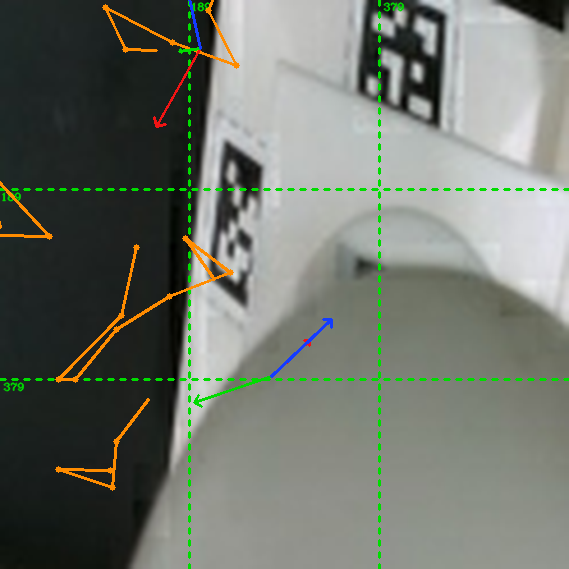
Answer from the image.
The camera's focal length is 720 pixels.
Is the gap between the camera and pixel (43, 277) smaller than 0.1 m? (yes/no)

no

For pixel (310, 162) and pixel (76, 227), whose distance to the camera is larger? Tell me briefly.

Pixel (76, 227), I'd say.

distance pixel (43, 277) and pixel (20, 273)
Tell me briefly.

About 0.006 m.

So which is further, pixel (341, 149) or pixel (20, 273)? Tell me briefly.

pixel (20, 273)

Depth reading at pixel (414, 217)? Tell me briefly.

That's 0.125 m.

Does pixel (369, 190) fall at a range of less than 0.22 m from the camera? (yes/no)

yes

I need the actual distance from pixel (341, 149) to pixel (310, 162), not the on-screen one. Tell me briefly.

Straight line: 0.006 m.

